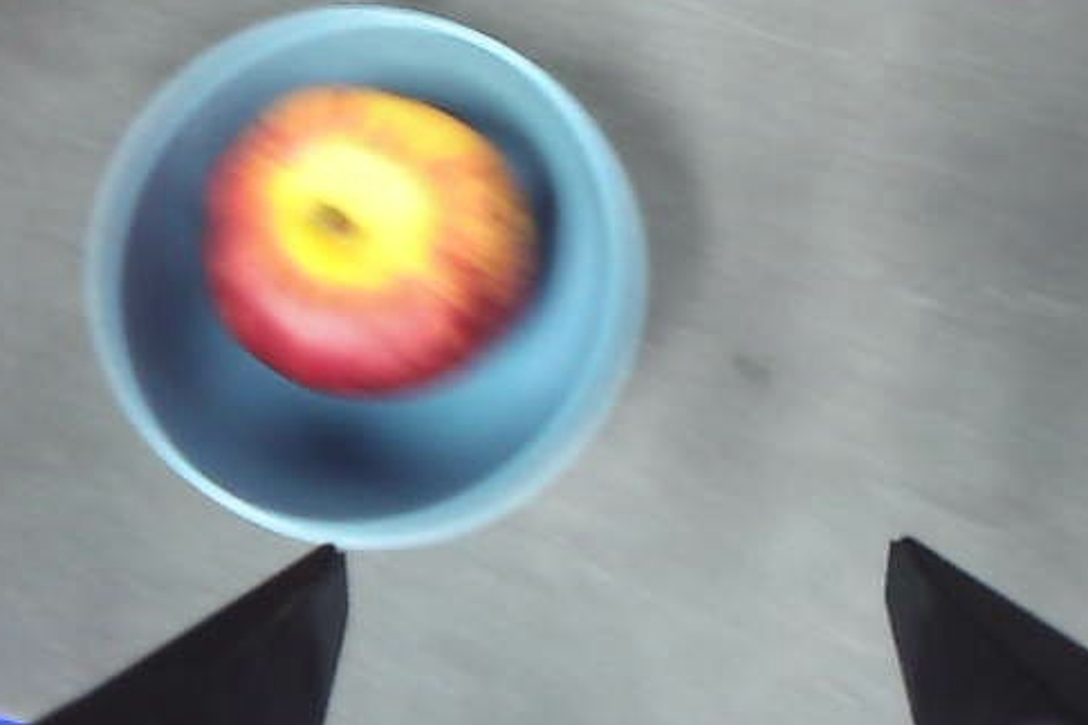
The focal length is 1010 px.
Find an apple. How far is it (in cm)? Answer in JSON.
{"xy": [369, 245], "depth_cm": 21.7}
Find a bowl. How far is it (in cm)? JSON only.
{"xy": [420, 467], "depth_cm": 24.7}
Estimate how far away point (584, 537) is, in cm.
27.1
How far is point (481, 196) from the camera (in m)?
0.22
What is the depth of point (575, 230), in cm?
25.3
